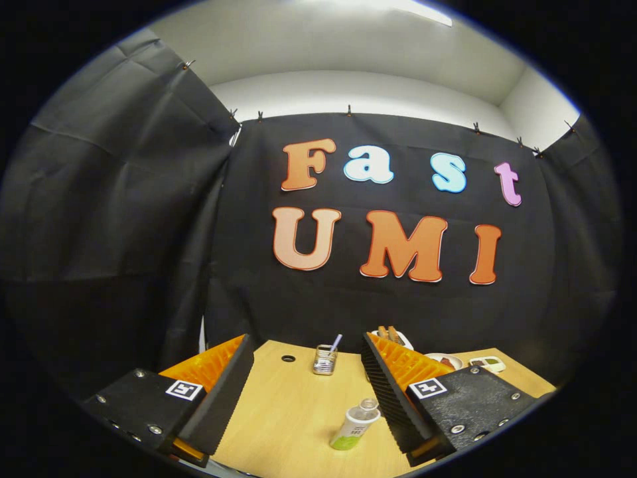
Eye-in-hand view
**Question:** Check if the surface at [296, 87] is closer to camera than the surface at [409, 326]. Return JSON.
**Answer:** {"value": false}

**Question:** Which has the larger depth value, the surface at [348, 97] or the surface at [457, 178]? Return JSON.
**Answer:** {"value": "surface at [348, 97]"}

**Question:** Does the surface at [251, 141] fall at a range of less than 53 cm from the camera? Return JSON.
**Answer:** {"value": false}

